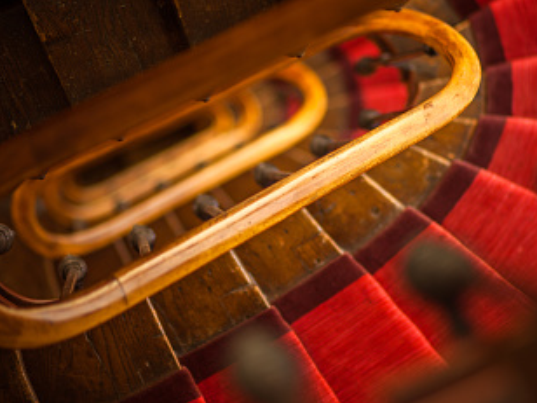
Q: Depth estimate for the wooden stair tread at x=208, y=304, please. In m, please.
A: 1.46 m
